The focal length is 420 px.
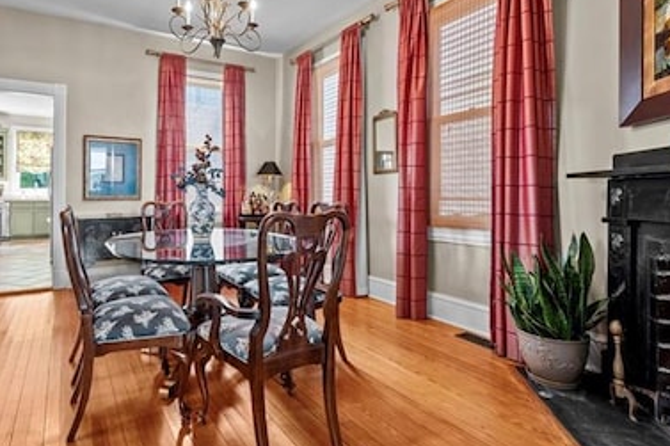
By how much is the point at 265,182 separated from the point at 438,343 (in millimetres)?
3128

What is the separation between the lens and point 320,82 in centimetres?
496

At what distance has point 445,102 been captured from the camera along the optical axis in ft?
11.9

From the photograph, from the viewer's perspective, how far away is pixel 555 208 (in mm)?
2913

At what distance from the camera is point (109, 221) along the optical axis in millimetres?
4157

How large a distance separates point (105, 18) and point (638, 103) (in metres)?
4.56

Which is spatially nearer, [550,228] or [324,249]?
[324,249]

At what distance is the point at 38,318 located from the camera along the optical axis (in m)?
3.10

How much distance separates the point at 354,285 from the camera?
14.3 ft

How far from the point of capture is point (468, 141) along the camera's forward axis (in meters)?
3.48

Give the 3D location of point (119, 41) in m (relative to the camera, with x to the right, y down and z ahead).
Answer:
(-2.46, -2.07, 4.34)

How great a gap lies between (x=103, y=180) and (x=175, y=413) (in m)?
3.35

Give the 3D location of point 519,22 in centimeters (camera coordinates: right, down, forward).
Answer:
(110, -126, 288)

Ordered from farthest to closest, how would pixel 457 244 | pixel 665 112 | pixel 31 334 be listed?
pixel 457 244 → pixel 31 334 → pixel 665 112

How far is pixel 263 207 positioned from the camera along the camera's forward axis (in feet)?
16.8

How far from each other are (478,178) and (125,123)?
12.1 ft

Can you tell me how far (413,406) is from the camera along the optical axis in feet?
7.32

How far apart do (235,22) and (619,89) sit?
11.7ft

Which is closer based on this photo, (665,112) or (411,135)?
(665,112)

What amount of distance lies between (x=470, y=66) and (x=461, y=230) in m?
1.24

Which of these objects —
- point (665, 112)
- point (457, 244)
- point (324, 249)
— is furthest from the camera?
point (457, 244)

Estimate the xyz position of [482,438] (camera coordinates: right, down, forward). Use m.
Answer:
(0.59, 0.91, 2.00)

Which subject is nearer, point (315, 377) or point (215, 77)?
point (315, 377)
